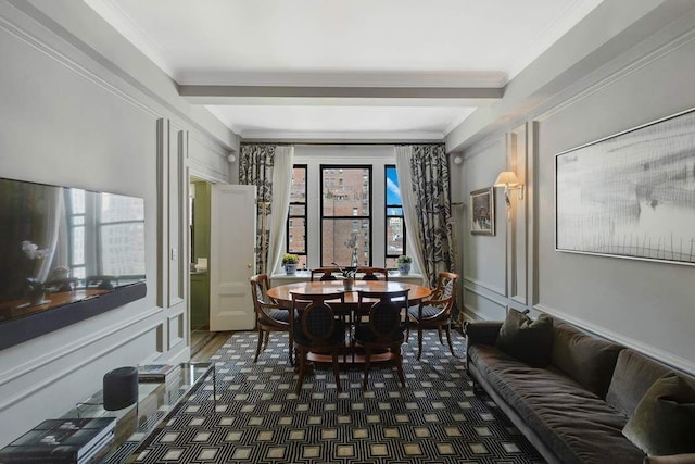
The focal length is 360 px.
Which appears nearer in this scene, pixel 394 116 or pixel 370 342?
pixel 370 342

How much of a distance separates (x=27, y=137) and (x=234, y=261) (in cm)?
322

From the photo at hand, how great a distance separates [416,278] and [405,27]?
144 inches

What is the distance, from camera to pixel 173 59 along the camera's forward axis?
3.16m

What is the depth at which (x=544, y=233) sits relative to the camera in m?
3.35

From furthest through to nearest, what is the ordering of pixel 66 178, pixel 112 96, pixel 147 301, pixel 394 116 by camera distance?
pixel 394 116
pixel 147 301
pixel 112 96
pixel 66 178

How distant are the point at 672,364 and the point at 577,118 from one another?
187cm

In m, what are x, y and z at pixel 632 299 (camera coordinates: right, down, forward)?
(1.86, 0.44, 2.34)

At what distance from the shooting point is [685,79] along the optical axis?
1959 mm

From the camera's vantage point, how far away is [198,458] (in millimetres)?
2273

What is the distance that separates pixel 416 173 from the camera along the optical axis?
5516 mm

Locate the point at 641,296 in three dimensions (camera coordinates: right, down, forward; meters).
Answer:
(1.86, 0.41, 2.27)

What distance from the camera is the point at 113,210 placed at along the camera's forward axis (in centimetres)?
253

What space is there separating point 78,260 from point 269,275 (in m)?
3.32

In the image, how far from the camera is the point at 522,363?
2727 mm

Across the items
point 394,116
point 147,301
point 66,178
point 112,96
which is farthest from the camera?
point 394,116

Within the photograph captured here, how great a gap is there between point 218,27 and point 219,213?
2740 mm

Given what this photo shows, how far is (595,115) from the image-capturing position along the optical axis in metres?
2.68

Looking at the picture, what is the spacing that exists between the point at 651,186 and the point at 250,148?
4.83m

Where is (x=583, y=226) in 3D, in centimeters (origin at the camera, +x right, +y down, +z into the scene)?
(182, -4, 275)

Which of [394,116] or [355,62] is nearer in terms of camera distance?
[355,62]

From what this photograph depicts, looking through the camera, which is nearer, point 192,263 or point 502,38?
point 502,38

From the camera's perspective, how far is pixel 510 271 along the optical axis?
3896 millimetres
